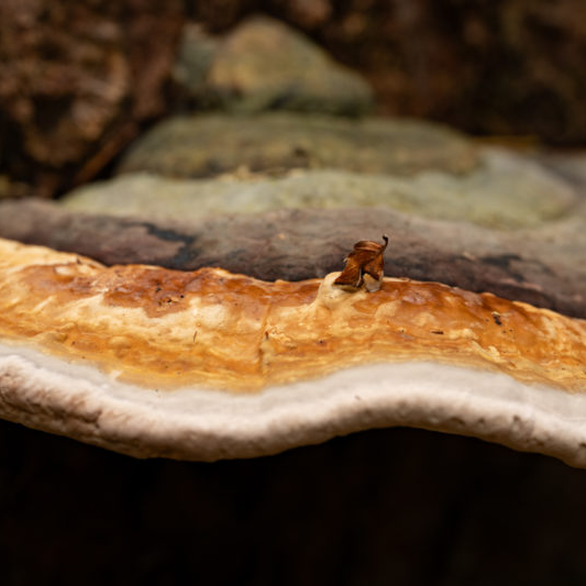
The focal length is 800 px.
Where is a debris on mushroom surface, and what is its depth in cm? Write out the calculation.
Position in the image: (364, 266)
Opposite edges: (349, 289), (385, 234)
Apparent size = √((385 − 349)² + (289 − 234)²) = 66 px
Real size ≈ 1.1 cm
Depth = focal length × real size ÷ apparent size = 800 × 1.1 ÷ 66 = 13.3 cm
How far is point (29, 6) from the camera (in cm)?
18.4
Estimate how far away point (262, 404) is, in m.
0.119
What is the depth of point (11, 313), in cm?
13.7
